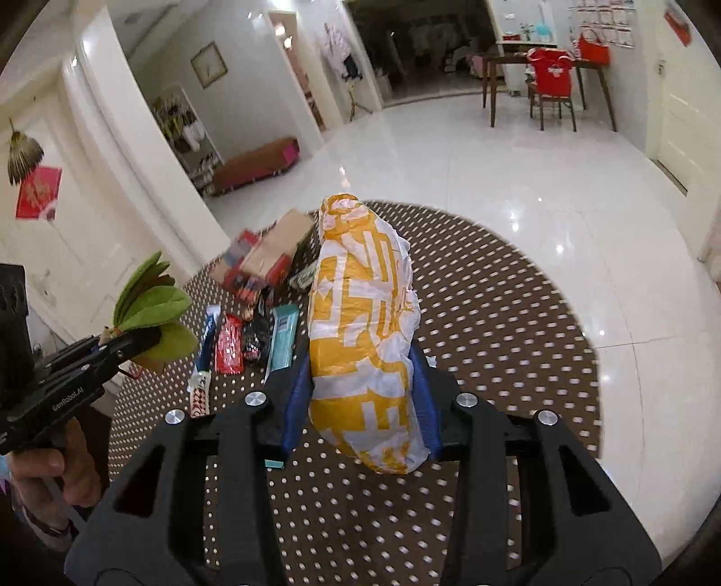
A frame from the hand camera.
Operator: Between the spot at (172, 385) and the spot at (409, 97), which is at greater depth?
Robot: the spot at (409, 97)
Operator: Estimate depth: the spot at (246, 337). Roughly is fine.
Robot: 24 cm
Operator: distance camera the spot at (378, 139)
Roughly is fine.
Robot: 277 cm
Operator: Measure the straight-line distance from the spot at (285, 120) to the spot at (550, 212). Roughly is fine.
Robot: 296 cm
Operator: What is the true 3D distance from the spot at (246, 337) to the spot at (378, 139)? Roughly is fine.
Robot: 299 cm
